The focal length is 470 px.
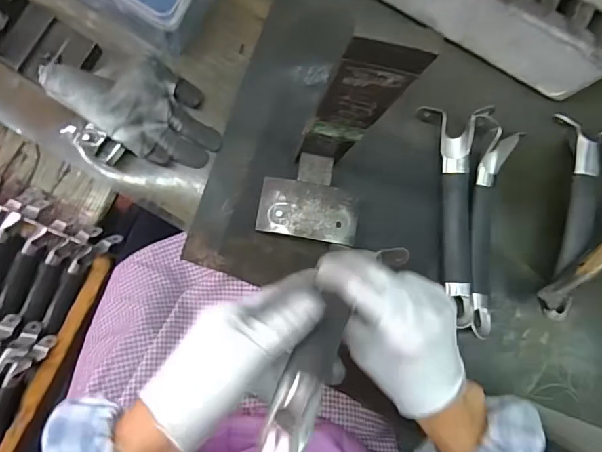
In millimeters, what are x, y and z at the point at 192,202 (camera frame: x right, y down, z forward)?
(-109, -23, 473)

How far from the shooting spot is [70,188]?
85.0 centimetres

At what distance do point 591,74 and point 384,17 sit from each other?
212mm

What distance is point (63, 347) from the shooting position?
2.123 feet

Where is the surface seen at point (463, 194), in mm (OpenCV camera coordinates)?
(166, -32, 474)

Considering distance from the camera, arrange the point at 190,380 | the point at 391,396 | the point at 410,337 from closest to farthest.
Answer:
the point at 190,380
the point at 410,337
the point at 391,396

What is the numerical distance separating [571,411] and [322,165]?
0.370 meters

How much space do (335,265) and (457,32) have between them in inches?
11.69

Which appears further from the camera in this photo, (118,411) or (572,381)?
(572,381)

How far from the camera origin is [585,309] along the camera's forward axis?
0.482 metres

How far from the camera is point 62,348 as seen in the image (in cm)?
64.7

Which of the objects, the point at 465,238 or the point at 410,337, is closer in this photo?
the point at 410,337

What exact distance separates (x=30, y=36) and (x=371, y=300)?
0.397 m

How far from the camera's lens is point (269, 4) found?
19.69 inches

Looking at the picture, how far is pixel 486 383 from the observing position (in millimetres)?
463

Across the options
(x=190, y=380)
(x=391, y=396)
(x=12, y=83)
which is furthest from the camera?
(x=12, y=83)

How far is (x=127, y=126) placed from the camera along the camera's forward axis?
417mm

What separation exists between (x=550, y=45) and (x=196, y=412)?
1.422ft

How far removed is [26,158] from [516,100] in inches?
31.20

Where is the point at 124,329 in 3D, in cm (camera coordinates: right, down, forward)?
(-19.5, 11.5, 52.4)

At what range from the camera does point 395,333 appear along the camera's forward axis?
0.310m

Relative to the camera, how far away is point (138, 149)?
0.428 metres
